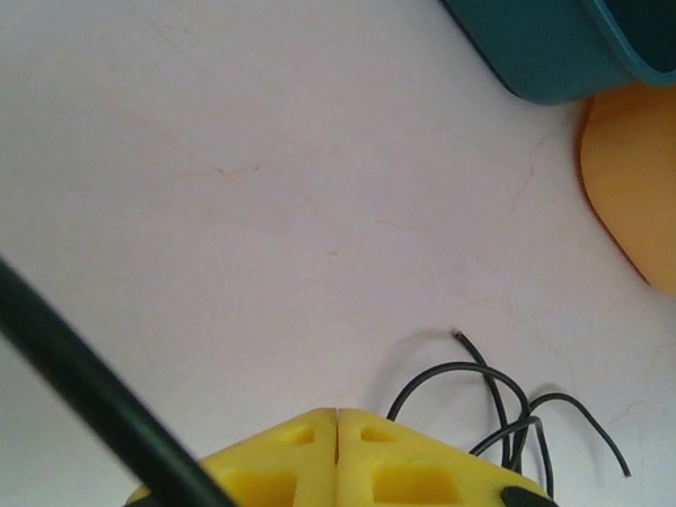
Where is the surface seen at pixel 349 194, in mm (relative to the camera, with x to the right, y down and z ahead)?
(4, -23, 199)

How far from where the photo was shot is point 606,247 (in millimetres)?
314

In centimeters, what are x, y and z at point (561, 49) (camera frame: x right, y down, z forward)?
(10.0, -9.1, 22.8)

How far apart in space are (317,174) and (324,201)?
0.011 m

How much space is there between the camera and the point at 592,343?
0.292m

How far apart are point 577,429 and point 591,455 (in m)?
0.020

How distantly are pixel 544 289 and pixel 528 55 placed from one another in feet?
0.385

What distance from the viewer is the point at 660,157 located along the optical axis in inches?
10.21

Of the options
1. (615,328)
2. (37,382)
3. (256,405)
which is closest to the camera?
(37,382)

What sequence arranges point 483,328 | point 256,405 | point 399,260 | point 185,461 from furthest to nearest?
point 483,328 > point 399,260 > point 256,405 > point 185,461

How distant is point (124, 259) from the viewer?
147 millimetres

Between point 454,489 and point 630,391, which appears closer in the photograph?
point 454,489

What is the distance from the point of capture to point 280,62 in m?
0.187

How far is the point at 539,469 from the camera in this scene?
0.817 ft

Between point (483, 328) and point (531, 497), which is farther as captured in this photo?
point (483, 328)

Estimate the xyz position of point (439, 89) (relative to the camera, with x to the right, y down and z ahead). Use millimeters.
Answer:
(48, -77, 239)

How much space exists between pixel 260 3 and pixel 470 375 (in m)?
0.174

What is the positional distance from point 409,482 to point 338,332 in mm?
116

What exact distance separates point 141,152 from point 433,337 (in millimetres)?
135

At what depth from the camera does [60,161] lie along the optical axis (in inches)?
5.49

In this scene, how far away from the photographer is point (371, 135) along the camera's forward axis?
210mm

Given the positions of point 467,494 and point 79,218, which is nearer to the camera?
point 467,494

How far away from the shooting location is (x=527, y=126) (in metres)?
0.279
